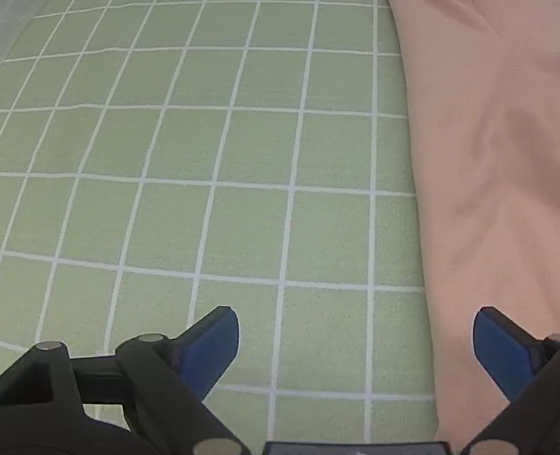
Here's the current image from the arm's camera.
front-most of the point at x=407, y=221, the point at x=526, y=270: The point at x=526, y=270
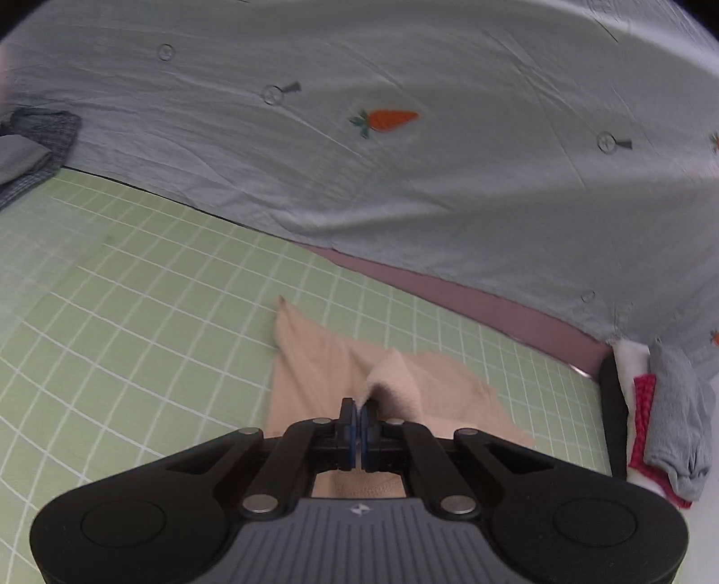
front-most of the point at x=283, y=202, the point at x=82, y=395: The point at x=82, y=395
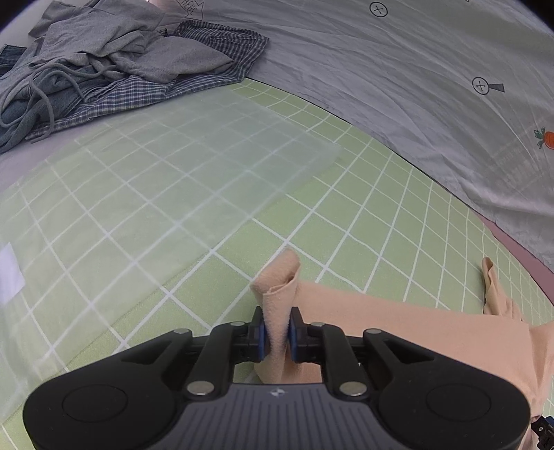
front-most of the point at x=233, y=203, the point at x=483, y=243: The point at x=233, y=203
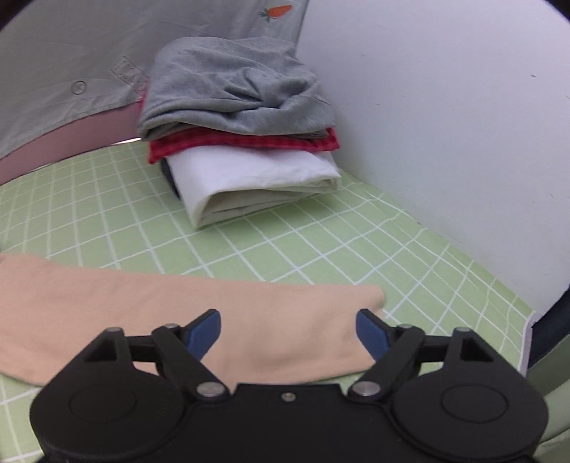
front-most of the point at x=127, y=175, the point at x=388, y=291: The point at x=388, y=291
